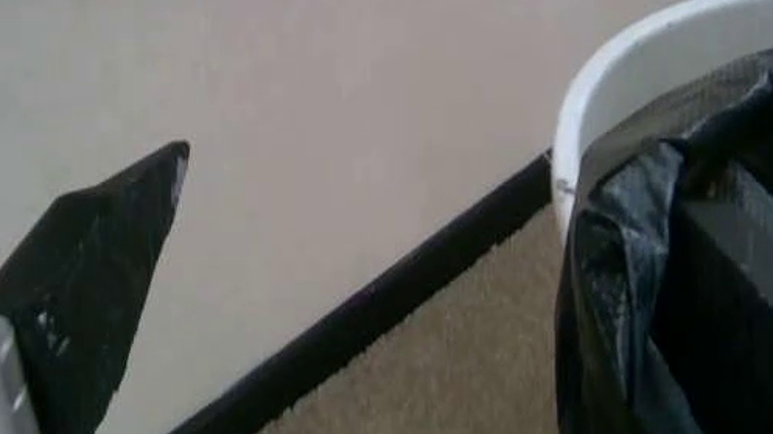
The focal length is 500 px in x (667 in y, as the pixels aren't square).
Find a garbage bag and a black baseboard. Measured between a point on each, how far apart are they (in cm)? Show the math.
Garbage bag: at (699, 301), depth ≈ 8.8 cm
Black baseboard: at (294, 371), depth ≈ 47.6 cm
Difference across the image ≈ 17.1 cm
Depth difference = 47.6 - 8.8 = 38.8 cm
Distance = √(difference across the image² + depth difference²) = √(17.1² + 38.8²) = 42.4 cm
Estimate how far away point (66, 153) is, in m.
0.317
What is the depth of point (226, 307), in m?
0.423
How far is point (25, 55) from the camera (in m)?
0.289
